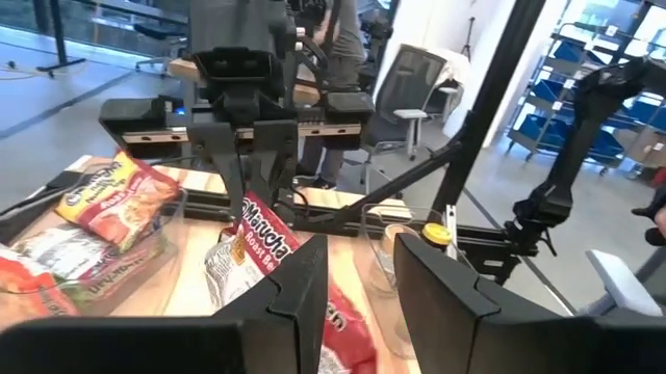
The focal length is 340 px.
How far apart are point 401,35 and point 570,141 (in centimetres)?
366.6

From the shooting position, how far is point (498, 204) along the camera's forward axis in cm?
306.6

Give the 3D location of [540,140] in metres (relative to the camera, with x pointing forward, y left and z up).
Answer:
(4.083, -2.509, 0.609)

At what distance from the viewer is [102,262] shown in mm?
400

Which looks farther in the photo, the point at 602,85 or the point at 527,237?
the point at 527,237

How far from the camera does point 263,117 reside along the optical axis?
0.238 m

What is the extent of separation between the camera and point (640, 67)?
57.7cm

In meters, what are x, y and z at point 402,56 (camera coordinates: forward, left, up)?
(2.797, -0.558, 1.117)

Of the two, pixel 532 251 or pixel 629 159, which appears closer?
pixel 532 251

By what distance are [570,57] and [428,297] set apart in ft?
15.902

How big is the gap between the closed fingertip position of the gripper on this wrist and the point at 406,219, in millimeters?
676

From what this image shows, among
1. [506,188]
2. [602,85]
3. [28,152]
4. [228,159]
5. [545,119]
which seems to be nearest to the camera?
[228,159]

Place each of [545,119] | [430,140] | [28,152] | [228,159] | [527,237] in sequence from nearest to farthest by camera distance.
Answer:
1. [228,159]
2. [527,237]
3. [28,152]
4. [430,140]
5. [545,119]

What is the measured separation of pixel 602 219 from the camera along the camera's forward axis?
3.337 meters

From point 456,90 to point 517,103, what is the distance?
1.545m

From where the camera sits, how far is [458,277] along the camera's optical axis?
0.242ft

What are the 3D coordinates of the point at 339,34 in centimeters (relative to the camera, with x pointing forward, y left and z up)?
(180.1, -2.4, 83.7)

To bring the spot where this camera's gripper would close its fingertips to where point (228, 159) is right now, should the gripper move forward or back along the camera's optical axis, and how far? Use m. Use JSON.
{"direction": "forward", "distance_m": 0.113}

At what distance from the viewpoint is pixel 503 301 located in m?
0.063

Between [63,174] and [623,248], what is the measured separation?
3.799 m

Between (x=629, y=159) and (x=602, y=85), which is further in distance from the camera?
(x=629, y=159)

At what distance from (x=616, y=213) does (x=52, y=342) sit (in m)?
4.662

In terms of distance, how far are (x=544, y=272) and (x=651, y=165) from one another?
337.1 centimetres

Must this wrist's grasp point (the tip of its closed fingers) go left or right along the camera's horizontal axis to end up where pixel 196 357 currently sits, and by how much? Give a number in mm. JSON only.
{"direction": "left", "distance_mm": 25}

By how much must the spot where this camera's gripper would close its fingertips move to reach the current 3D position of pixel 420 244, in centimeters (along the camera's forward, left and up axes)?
(-1.3, -1.5, 0.3)

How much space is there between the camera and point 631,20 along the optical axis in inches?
149.39

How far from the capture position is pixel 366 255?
2.137 feet
